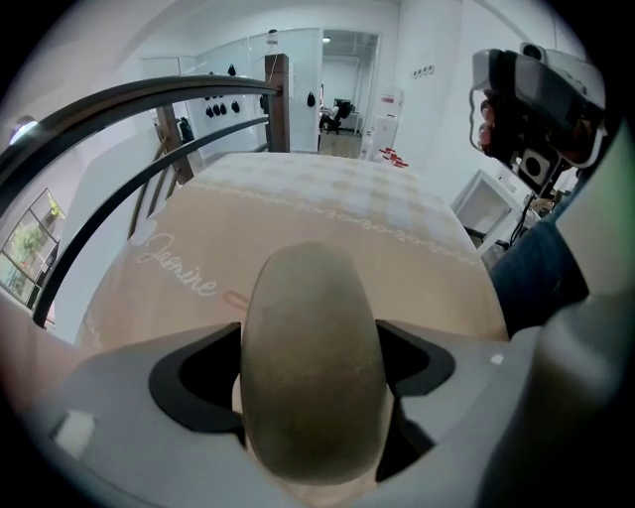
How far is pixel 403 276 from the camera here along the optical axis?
0.16m

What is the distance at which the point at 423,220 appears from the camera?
224 millimetres

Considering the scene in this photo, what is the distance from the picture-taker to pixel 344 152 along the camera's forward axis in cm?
297.9

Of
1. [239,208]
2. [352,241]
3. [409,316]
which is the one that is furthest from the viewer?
[239,208]

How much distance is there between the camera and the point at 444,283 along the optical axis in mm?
152

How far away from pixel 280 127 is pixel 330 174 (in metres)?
1.17

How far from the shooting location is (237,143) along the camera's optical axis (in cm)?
284.7

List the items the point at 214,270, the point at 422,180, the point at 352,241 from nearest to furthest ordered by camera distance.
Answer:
the point at 214,270 → the point at 352,241 → the point at 422,180

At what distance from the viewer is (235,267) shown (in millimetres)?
160

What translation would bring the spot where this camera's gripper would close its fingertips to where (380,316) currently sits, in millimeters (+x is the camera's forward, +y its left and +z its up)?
(22, -57, -10)

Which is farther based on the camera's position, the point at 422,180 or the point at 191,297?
the point at 422,180

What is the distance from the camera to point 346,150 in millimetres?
3095

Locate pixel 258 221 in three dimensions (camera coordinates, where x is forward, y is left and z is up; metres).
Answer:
(0.209, 0.080, 0.044)

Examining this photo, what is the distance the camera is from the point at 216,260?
164 mm

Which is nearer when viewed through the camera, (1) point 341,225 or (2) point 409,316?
(2) point 409,316

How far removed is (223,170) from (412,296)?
47.5 centimetres

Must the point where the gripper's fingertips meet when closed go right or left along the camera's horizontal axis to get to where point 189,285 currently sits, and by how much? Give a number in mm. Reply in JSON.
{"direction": "left", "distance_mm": 150}

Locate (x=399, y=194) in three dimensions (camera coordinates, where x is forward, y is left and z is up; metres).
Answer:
(0.271, -0.176, 0.116)

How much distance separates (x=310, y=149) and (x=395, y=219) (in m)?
3.58

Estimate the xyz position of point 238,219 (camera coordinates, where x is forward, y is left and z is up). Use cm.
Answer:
(21.0, 11.3, 4.8)

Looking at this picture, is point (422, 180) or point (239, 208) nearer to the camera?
point (239, 208)

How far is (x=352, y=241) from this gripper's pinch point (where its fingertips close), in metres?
0.11

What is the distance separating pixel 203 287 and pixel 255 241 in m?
0.08

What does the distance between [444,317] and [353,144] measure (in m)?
4.63

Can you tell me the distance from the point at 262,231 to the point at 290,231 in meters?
0.04

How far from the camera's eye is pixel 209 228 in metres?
0.20
